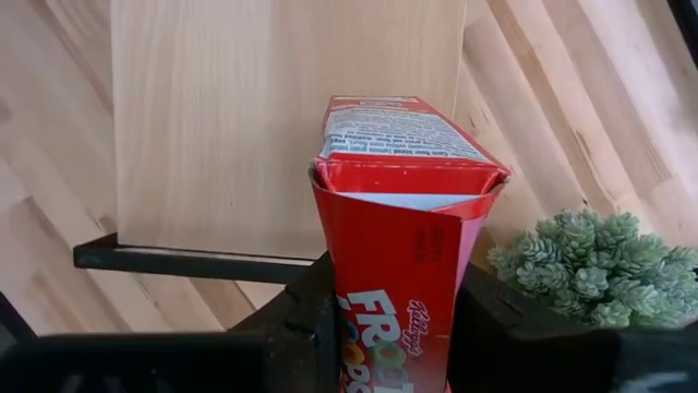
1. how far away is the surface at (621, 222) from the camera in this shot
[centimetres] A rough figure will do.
26 cm.
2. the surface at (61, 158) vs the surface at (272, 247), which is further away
The surface at (61, 158).
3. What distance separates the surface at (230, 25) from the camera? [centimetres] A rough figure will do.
20 cm.
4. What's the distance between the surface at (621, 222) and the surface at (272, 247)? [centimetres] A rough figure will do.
26 cm.
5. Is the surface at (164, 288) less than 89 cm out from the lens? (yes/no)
Yes.
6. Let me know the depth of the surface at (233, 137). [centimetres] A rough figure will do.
21 cm.
